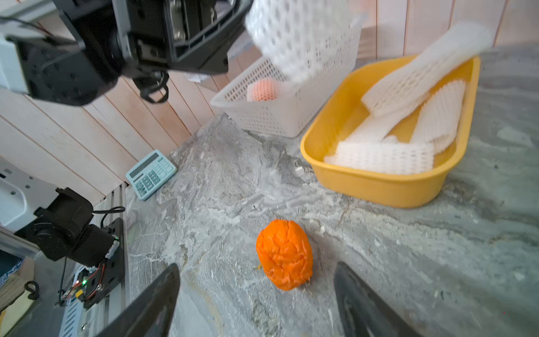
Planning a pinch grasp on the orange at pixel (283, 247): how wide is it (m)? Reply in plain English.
Roughly 0.053 m.
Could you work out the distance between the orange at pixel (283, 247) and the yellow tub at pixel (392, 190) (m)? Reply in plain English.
I get 0.125 m.
